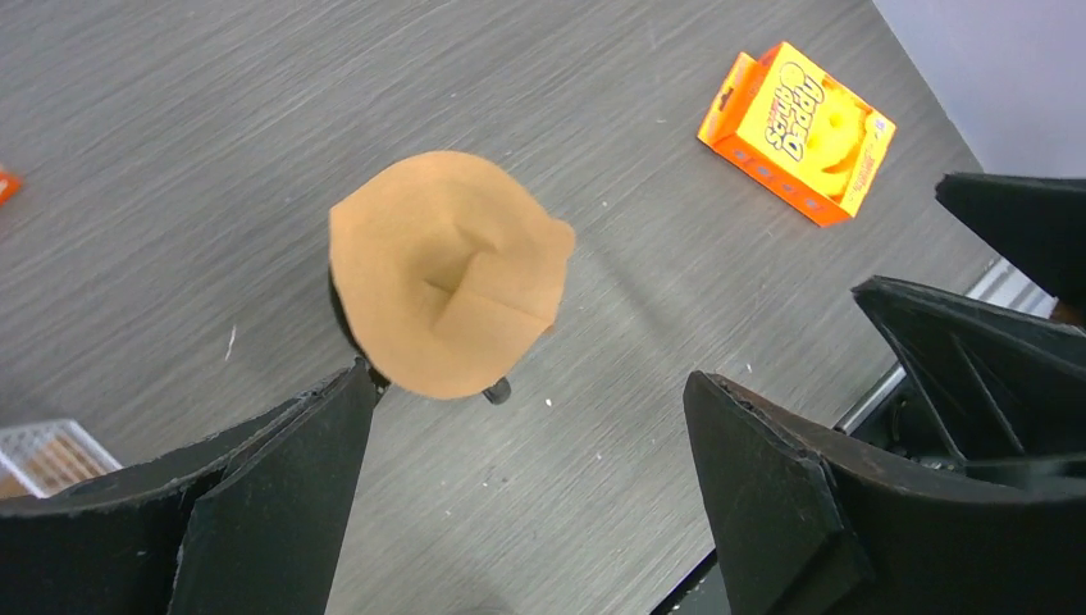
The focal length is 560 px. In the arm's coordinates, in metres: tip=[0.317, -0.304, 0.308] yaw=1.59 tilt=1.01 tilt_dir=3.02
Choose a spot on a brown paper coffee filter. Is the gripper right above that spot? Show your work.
Brown paper coffee filter: pixel (450, 246)
Spot straight below the gripper: (482, 377)
Gap right in the picture ≈ -0.016 m
Gap up in the picture ≈ 0.062 m
Picture right, in the arm's axes = (cos(yaw), sin(yaw)) = (cos(1.59), sin(1.59)) = (-0.019, 1.000)
Picture up, in the arm's axes = (-sin(yaw), cos(yaw)) = (-1.000, -0.019)
Move = gap right × picture right + gap up × picture up = -0.016 × (-0.019, 1.000) + 0.062 × (-1.000, -0.019) = (-0.062, -0.017) m
New position = tip + move = (0.317, -0.304) + (-0.062, -0.017) = (0.255, -0.321) m
Distance to move = √((-0.062)² + (-0.017)²) = 0.064 m
Lined up (within 0.02 m)? 0.064 ≥ 0.02, so no
